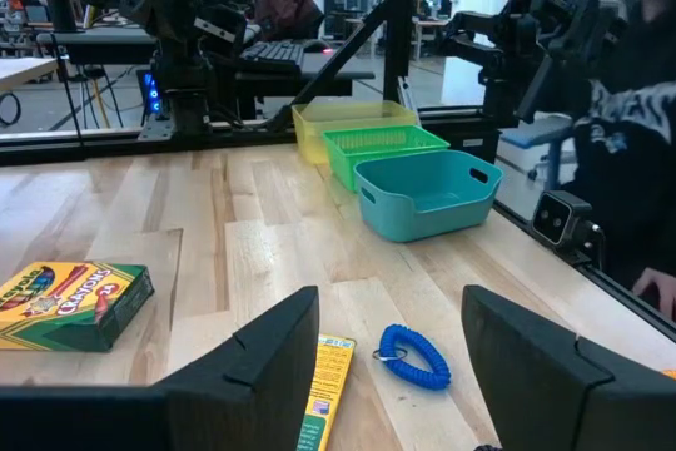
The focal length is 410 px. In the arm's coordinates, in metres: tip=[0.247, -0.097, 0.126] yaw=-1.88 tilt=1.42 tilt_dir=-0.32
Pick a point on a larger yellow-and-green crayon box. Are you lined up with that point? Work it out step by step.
Larger yellow-and-green crayon box: at (65, 306)
Where the gripper would land if it went straight down: below the picture
Error right in the picture: about -0.216 m
Error up in the picture: about 0.139 m
Picture right, in the arm's axes = (cos(yaw), sin(yaw)) = (cos(-1.88), sin(-1.88)) = (-0.304, -0.953)
Picture up, in the arm's axes = (-sin(yaw), cos(yaw)) = (0.953, -0.304)
Move = error right * picture right + error up * picture up = -0.216 * (-0.304, -0.953) + 0.139 * (0.953, -0.304) = (0.198, 0.164) m
New position = tip + move = (0.247, -0.097) + (0.198, 0.164) = (0.445, 0.067) m
Distance to move = sqrt(0.198^2 + 0.164^2) = 0.257 m
Lined up (within 0.02 m)? 0.257 >= 0.02, so no
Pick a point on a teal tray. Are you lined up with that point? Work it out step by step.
Teal tray: at (426, 192)
Where the gripper would land if it went straight down: below the picture
Error right in the picture: about 0.080 m
Error up in the picture: about 0.377 m
Picture right, in the arm's axes = (cos(yaw), sin(yaw)) = (cos(-1.88), sin(-1.88)) = (-0.304, -0.953)
Picture up, in the arm's axes = (-sin(yaw), cos(yaw)) = (0.953, -0.304)
Move = error right * picture right + error up * picture up = 0.080 * (-0.304, -0.953) + 0.377 * (0.953, -0.304) = (0.335, -0.191) m
New position = tip + move = (0.247, -0.097) + (0.335, -0.191) = (0.582, -0.288) m
Distance to move = sqrt(0.335^2 + (-0.191)^2) = 0.386 m
Lined up (within 0.02 m)? 0.386 >= 0.02, so no
